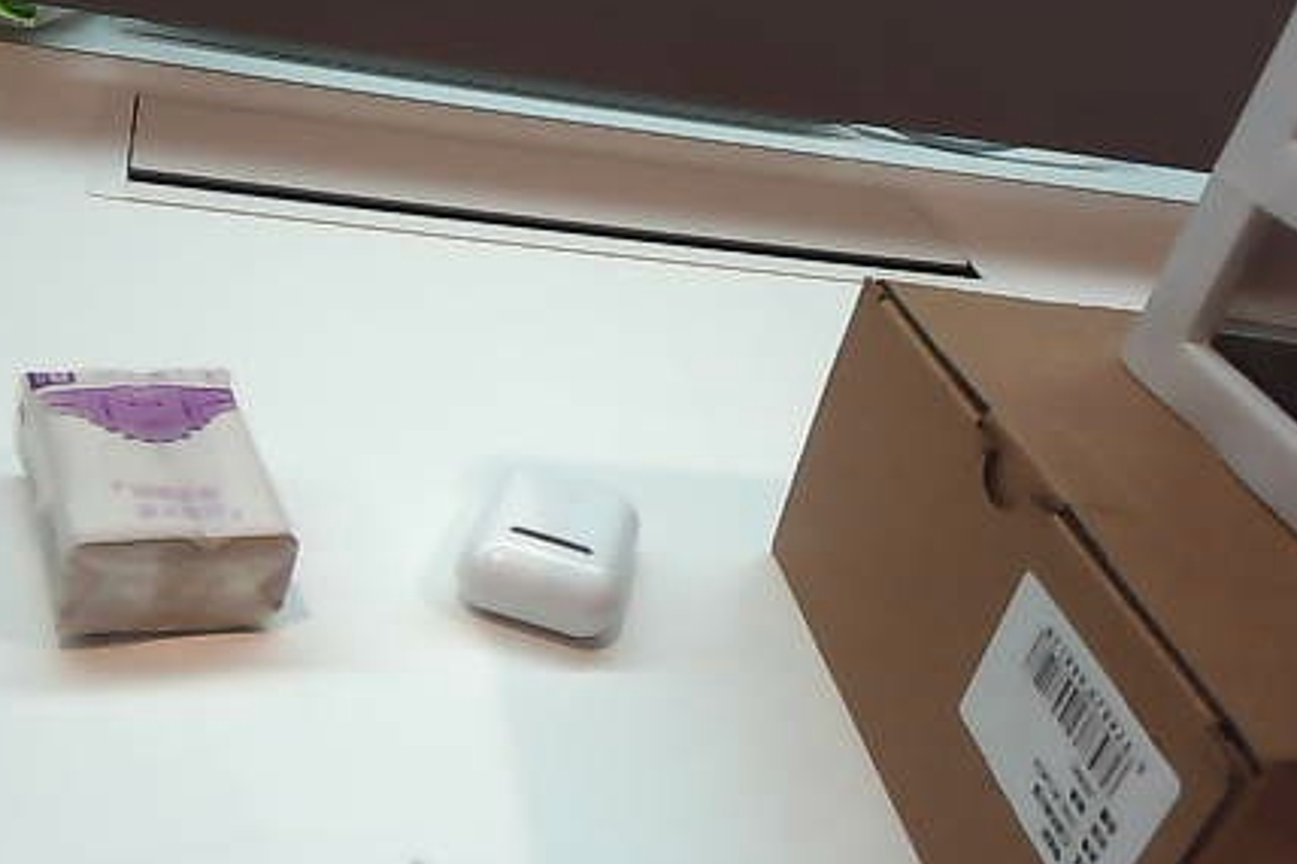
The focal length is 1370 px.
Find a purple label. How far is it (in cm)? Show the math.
Location: (143, 413)
Edge pixels: (68, 413), (222, 413)
Size in pixels = 222 - 68 = 154 px
True size ≈ 3.7 cm
Depth = focal length * true size / size in pixels = 1370 * 3.7 / 154 = 32.9 cm
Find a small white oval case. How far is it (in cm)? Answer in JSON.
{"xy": [550, 556], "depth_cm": 34.1}
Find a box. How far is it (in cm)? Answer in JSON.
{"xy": [1104, 732], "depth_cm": 25.2}
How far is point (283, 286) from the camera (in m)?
0.480
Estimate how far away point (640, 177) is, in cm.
64.2
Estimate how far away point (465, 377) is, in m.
0.452
